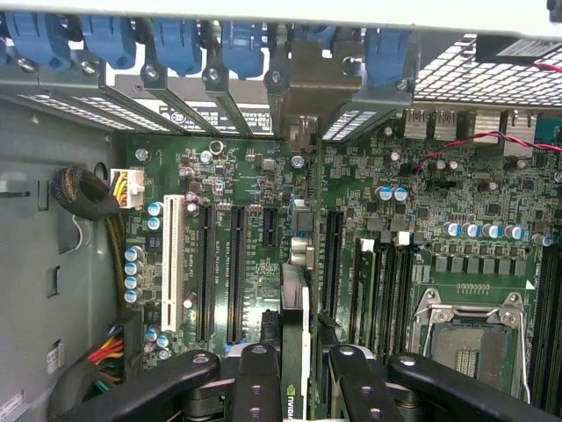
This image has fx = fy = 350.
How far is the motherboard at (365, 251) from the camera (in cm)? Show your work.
True span ≈ 27.8 cm
Edges: (126, 232), (551, 266)
Apparent span = √((551 - 126)² + (266 - 232)²) = 426 px
Distance from the camera = focal length · true span / apparent span = 350 · 27.8 / 426 = 22.8 cm
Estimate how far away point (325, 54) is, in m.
0.104
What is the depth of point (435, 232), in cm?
22.4
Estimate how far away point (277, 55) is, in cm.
10.9
